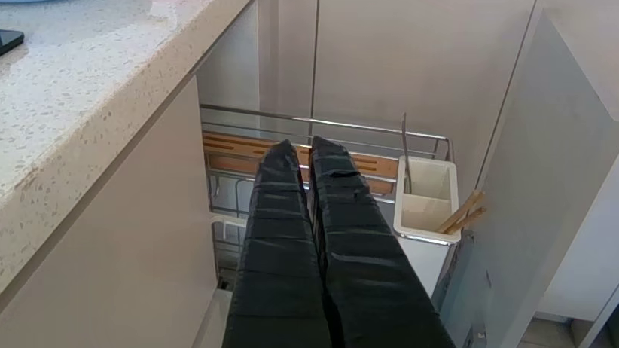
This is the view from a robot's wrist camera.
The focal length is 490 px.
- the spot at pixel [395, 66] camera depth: 82.4 cm
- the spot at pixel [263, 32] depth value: 76.2 cm
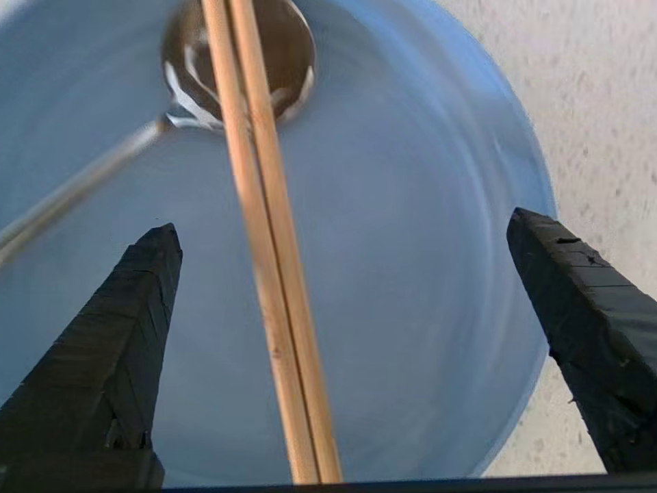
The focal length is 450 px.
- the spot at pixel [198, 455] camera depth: 16.5 cm
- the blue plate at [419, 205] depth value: 18.8 cm
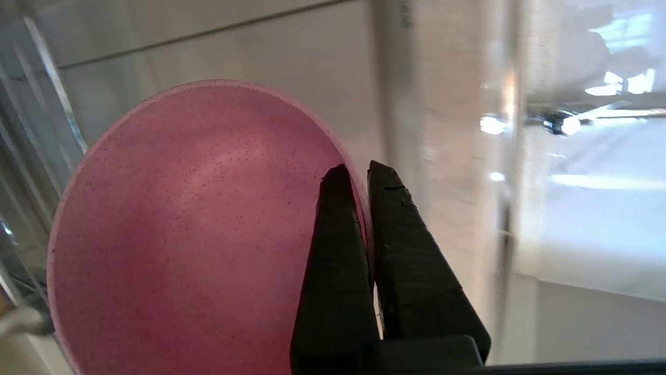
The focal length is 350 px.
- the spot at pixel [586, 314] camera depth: 68.7 cm
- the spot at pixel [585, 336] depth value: 64.2 cm
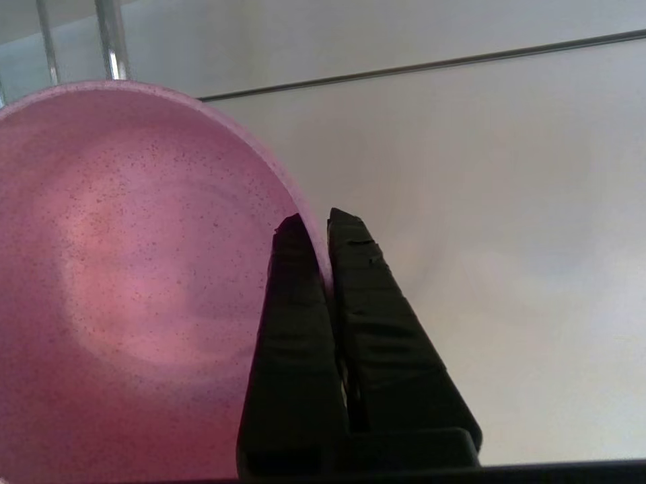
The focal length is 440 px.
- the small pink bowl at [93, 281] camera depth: 17.2 cm
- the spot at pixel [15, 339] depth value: 15.7 cm
